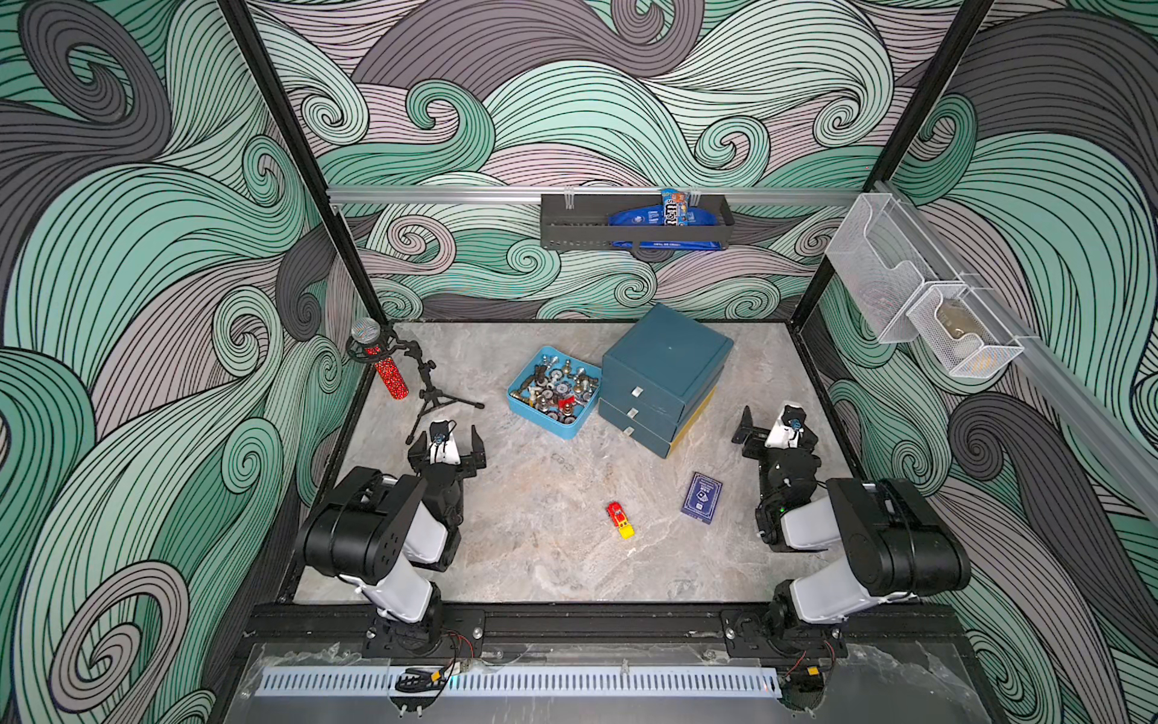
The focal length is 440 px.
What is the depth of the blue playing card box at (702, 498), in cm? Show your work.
Physical span ~ 9.2 cm
Endpoints: (695, 519), (708, 476)
Apparent span = sqrt((708 - 695)**2 + (519 - 476)**2) = 45 px
Distance from the camera = focal length * physical span / apparent span = 440 * 9.2 / 45 = 90.0 cm
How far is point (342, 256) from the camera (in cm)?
107.5
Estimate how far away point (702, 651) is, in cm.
72.7
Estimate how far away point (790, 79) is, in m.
0.821
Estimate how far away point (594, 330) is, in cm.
121.8
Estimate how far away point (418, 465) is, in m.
0.801
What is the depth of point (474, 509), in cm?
89.1
